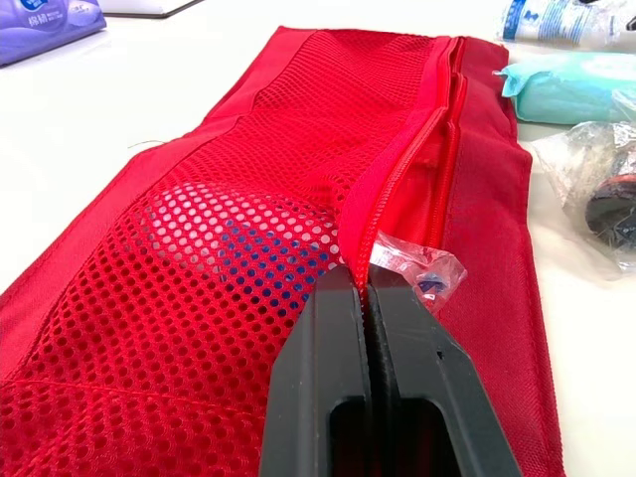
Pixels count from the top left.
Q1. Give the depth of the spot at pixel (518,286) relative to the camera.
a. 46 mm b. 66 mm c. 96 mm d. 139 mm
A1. d

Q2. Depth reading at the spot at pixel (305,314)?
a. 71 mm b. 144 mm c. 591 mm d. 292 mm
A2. a

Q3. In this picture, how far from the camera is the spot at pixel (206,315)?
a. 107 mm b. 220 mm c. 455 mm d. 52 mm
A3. a

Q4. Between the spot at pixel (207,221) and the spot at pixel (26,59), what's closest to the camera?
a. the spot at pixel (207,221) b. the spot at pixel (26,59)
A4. a

